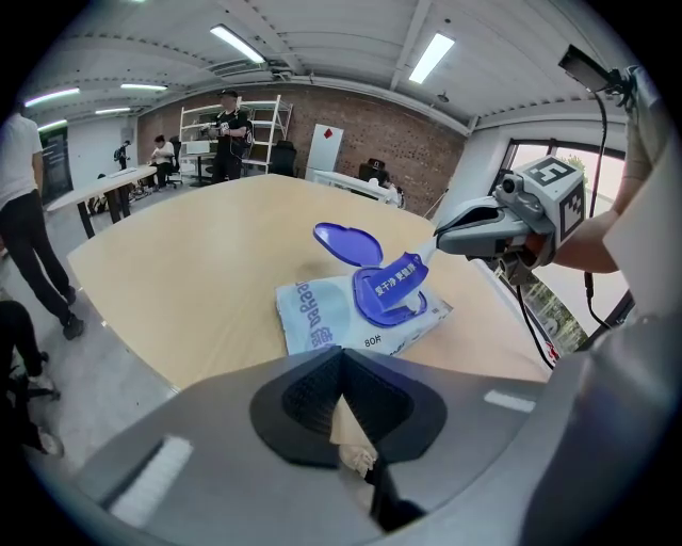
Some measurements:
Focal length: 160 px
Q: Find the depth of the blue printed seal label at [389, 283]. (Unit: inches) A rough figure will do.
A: 6 in.
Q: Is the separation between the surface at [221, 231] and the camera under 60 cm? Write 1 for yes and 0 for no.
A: 1
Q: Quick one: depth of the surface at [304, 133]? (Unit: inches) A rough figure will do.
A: That's 118 in.
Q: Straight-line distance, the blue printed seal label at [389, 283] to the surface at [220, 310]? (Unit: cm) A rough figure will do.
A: About 18 cm, straight-line.
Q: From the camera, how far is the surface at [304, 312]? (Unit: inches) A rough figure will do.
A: Close to 6 in.
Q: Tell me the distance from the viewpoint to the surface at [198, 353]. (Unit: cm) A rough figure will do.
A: Roughly 11 cm.
